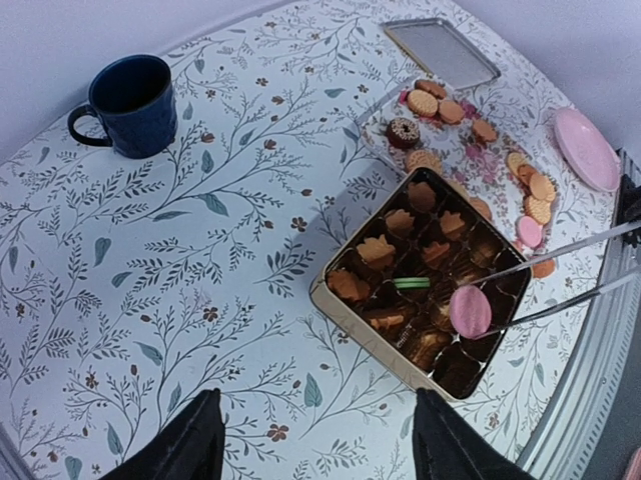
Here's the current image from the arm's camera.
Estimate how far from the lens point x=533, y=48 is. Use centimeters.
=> Around 62.8 centimeters.
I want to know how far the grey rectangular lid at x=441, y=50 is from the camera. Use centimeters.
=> Around 54.1 centimeters.
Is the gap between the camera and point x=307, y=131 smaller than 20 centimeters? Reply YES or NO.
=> NO.
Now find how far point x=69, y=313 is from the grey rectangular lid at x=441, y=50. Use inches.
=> Around 27.1 inches.
